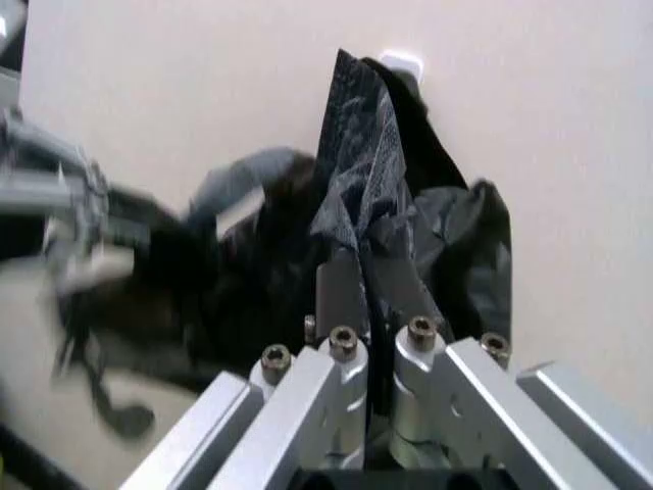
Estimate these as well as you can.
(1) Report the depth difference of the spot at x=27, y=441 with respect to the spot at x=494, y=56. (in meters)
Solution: The spot at x=27, y=441 sits 0.236 m further back.
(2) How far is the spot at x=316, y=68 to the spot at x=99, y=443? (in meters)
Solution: ~0.561 m
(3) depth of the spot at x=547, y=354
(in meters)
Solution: I'd estimate 0.350 m.
